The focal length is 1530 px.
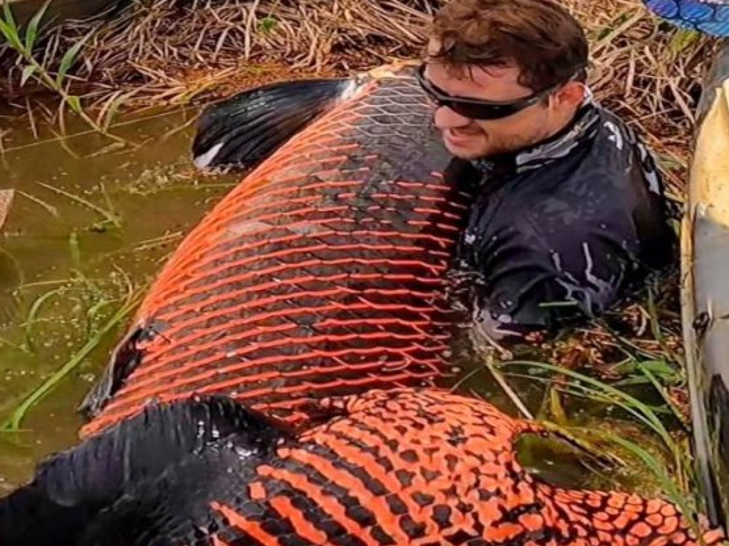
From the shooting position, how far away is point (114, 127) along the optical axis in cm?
527

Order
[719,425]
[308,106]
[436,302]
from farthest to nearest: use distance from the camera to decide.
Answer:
[308,106], [436,302], [719,425]

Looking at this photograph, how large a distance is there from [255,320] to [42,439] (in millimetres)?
781

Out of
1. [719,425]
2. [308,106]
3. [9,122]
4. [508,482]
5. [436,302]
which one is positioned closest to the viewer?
[508,482]

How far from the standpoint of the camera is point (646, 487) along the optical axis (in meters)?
3.19

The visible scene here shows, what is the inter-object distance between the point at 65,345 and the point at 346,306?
109 centimetres

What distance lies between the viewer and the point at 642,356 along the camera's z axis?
3.67m

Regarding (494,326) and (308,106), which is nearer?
(494,326)

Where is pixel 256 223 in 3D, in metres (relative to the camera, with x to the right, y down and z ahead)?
(-0.24, -0.11, 3.45)

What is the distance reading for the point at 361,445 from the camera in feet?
7.93

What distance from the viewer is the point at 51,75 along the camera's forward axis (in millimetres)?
5516

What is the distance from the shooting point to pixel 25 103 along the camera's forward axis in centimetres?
541

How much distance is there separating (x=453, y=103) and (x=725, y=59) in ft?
3.49

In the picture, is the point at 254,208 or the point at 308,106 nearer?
the point at 254,208

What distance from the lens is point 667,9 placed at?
14.4ft

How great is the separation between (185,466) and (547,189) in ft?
4.89

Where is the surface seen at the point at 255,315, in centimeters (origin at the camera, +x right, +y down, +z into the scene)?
(-22, 9, 312)

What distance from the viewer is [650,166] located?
3786 millimetres

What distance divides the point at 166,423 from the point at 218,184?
8.06ft

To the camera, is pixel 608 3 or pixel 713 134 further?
pixel 608 3

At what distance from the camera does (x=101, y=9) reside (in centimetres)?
579

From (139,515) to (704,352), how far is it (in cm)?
128

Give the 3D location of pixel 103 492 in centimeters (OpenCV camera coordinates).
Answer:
(-39, 33, 228)
